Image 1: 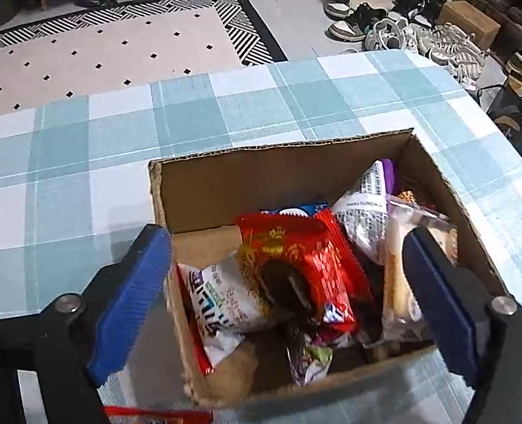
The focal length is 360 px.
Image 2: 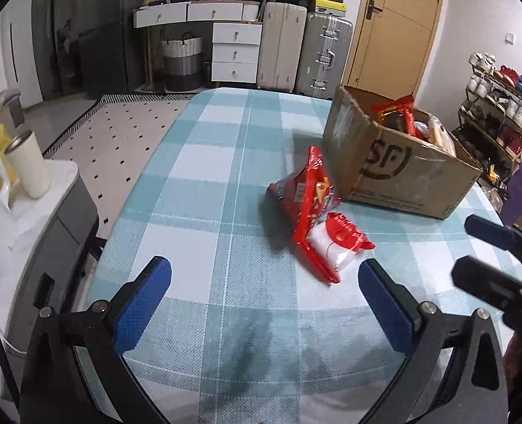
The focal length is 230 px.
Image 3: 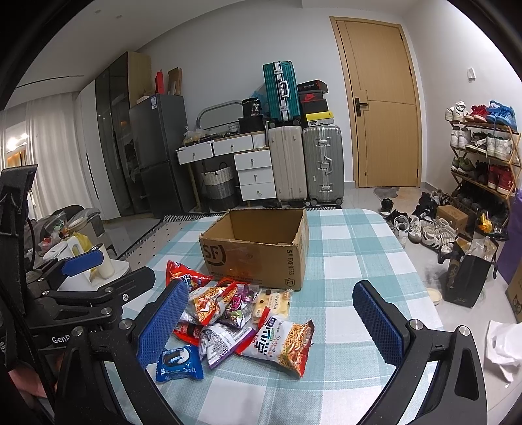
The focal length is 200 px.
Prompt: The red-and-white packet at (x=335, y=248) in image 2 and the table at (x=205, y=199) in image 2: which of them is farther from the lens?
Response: The table

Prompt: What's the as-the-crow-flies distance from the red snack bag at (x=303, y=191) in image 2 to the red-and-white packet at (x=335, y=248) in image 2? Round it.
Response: 7 centimetres

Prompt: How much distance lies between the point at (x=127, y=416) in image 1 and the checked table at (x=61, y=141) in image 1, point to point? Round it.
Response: 33 centimetres

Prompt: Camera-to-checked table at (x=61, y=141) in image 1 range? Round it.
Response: 40 centimetres

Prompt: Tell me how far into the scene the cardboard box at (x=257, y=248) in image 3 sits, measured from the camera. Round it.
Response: 38 centimetres

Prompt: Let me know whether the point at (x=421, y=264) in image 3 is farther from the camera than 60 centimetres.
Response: Yes

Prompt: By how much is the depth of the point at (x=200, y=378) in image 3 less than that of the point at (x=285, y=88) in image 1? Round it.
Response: 25 centimetres

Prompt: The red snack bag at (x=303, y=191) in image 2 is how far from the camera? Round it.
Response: 22 centimetres

